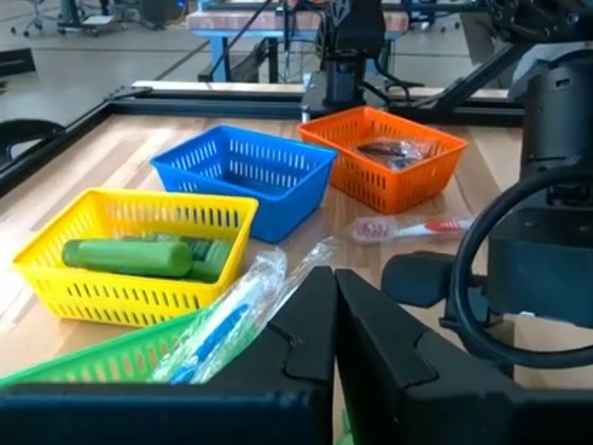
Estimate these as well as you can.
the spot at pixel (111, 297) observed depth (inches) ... 11.8
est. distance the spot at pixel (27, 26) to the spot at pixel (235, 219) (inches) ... 190.6
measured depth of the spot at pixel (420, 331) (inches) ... 2.9
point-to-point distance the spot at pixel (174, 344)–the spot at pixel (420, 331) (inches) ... 8.1
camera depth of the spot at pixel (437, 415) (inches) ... 1.9
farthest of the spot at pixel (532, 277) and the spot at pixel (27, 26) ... spot at pixel (27, 26)
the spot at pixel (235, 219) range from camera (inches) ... 14.6
